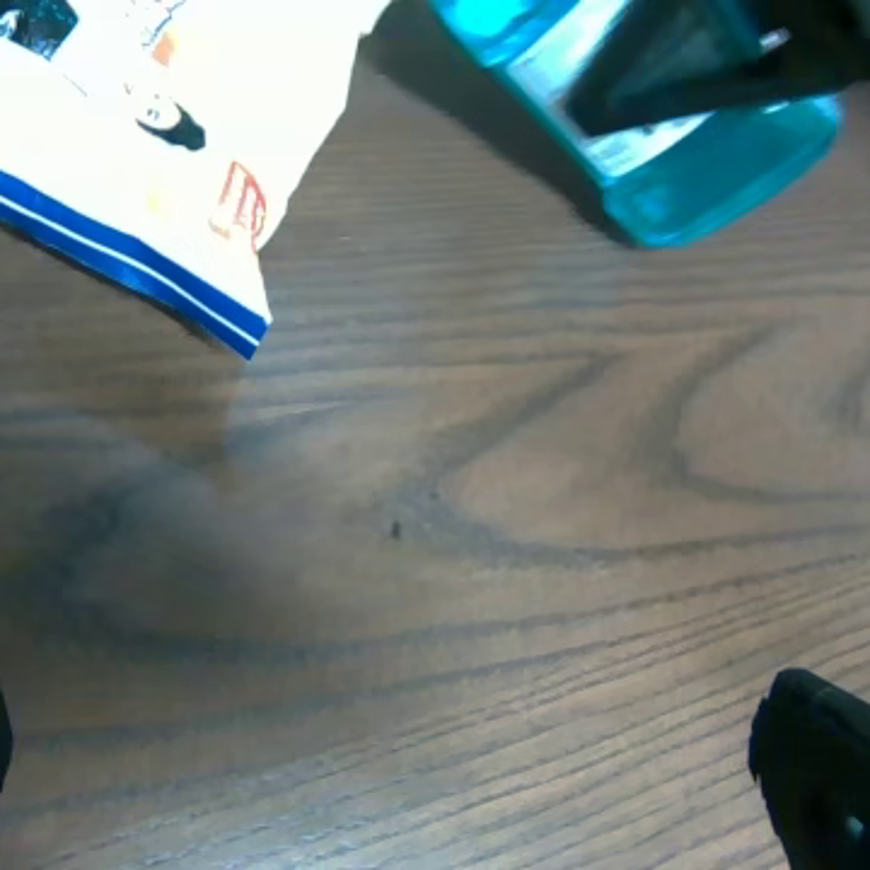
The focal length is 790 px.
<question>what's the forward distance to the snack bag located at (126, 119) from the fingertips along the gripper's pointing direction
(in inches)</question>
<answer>5.2in.</answer>
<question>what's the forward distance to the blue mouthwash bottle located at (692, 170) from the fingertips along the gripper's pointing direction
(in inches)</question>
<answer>8.6in.</answer>
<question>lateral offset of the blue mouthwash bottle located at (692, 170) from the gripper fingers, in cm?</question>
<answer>11.1cm right.</answer>
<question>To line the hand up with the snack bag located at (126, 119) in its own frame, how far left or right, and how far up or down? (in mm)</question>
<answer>60mm left and 58mm up.</answer>
